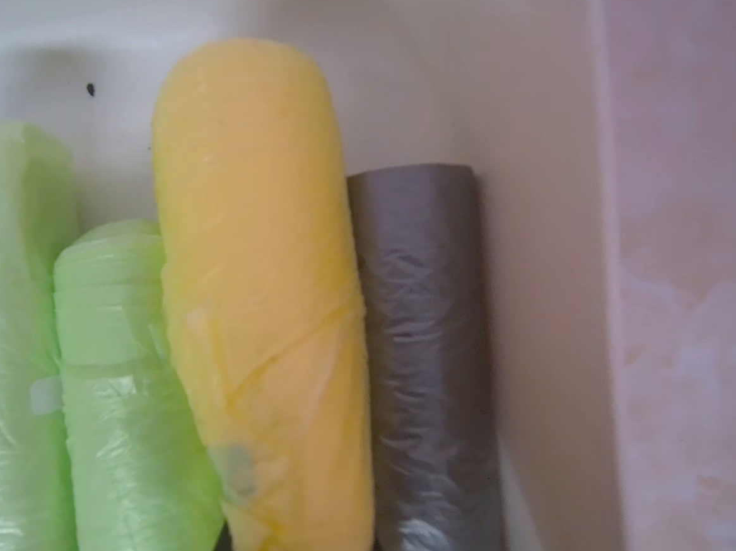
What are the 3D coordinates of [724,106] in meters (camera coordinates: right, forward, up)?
(0.113, 0.168, 0.052)

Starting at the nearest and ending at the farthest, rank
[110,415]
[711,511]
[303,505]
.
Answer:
[303,505] → [110,415] → [711,511]

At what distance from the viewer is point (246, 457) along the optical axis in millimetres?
67

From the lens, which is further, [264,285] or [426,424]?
[426,424]

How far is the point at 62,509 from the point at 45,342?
42 mm

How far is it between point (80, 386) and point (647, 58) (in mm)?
202

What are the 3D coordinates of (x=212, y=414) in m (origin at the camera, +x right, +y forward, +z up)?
(-0.027, 0.069, -0.023)

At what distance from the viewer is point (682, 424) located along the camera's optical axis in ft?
0.538

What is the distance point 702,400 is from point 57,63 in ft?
0.795

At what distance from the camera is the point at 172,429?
0.326 feet

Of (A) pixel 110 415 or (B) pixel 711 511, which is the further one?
(B) pixel 711 511

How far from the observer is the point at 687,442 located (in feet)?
0.538

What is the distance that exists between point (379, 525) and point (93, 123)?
15.3cm

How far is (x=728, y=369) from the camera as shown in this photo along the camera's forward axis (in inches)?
6.53

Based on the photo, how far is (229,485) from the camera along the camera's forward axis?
68mm

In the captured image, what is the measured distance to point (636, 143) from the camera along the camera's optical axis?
16.5 centimetres

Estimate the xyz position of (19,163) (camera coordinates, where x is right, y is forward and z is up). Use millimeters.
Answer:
(-95, 100, 29)

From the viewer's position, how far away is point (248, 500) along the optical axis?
0.218 ft

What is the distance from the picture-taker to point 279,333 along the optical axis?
72 mm

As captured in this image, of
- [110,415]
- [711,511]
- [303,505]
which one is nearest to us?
[303,505]

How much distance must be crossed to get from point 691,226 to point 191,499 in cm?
17.6

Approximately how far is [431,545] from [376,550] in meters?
0.037

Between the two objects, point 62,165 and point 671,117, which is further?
point 671,117
